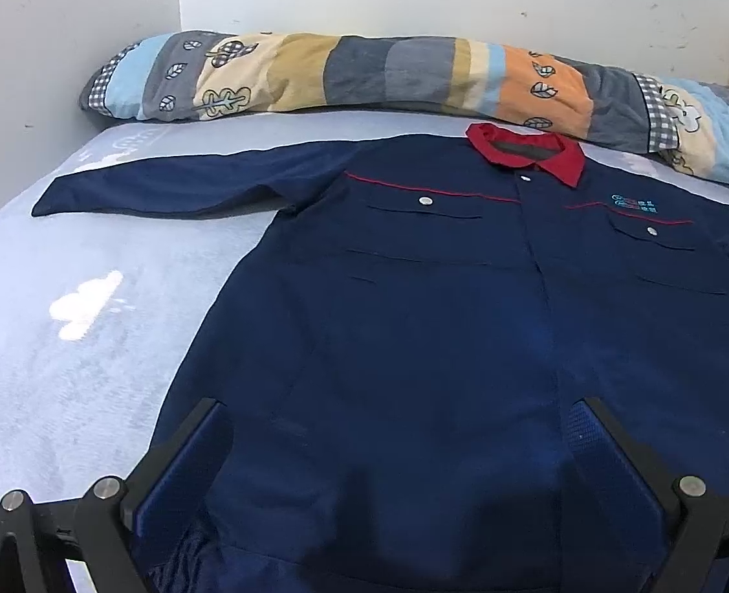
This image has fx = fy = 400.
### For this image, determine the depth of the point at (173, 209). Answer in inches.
15.2 inches.

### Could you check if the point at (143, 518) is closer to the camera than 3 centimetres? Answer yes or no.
No.

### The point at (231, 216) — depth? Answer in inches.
15.8 inches.

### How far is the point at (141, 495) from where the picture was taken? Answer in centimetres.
6.5 centimetres.

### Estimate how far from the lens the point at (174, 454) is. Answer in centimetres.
8.1 centimetres.

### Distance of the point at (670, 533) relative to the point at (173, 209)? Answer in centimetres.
45.1 centimetres.

